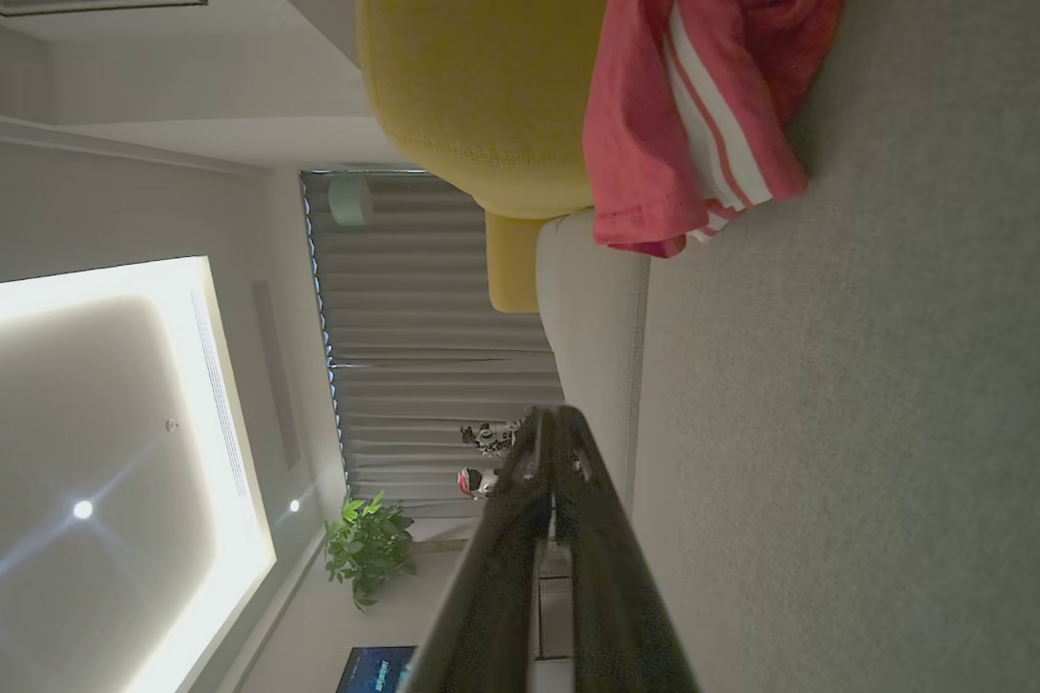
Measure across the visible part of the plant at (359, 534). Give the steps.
Physical size ~ 64.9 cm
Edge pixels: (341, 511), (392, 577)
Size in the image = sqrt((392 - 341)**2 + (577 - 511)**2) = 83 px
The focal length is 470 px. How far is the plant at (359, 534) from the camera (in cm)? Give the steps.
Depth = focal length * physical size / size in the image = 470 * 64.9 / 83 = 367.5 cm
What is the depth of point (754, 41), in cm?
17.0
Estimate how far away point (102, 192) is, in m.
2.171
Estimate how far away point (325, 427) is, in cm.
406.0
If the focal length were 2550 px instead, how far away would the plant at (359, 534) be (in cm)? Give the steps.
Depth = focal length * physical size / size in the image = 2550 * 64.9 / 83 = 1993.9 cm
